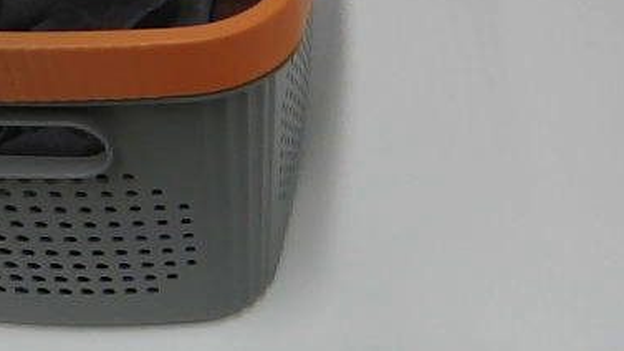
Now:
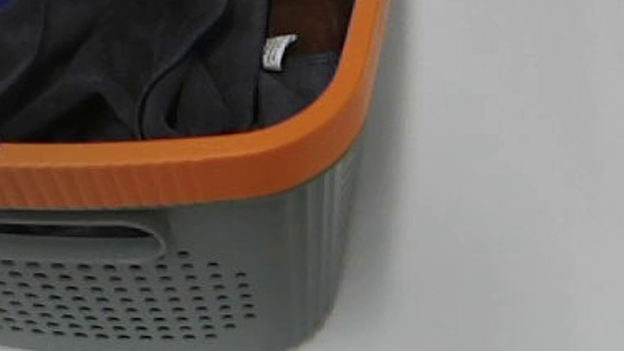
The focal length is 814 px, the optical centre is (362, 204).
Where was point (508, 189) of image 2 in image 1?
[442, 179]
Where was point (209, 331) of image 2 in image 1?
[151, 284]
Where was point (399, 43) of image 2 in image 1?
[338, 59]
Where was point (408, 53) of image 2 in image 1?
[345, 67]
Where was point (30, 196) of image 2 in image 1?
out of view
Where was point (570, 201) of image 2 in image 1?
[499, 188]
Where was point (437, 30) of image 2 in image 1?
[373, 49]
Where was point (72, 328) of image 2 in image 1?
[12, 281]
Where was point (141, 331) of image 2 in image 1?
[82, 284]
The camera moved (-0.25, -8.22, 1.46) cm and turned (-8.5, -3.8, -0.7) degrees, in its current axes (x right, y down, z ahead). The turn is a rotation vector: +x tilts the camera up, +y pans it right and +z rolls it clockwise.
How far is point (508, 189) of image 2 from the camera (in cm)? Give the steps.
In image 1: (442, 179)
Lens distortion: small
Corrected for the turn = (442, 179) rotated by (8.5, 3.8, 0.7) degrees = (500, 57)
Parallax in y = 57 − 189 = -132 px
Pixels from centre = 57 − 204 = -147 px
Depth = (focal length × move down − pixels from centre × move ahead) ÷ parallax = (814 × (-8.22) − (-147) × 1.46) ÷ (-132) = (-6691.08 − (-214.62)) ÷ (-132) = -6476.46 ÷ (-132) = 49.1 cm
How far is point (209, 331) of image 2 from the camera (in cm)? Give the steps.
In image 1: (151, 284)
Lens distortion: small
Corrected for the turn = (151, 284) rotated by (8.5, 3.8, 0.7) degrees = (208, 160)
Parallax in y = 160 − 331 = -171 px
Pixels from centre = 160 − 204 = -44 px
Depth = (focal length × move down − pixels from centre × move ahead) ÷ parallax = (814 × (-8.22) − (-44) × 1.46) ÷ (-171) = (-6691.08 − (-64.24)) ÷ (-171) = -6626.84 ÷ (-171) = 38.8 cm
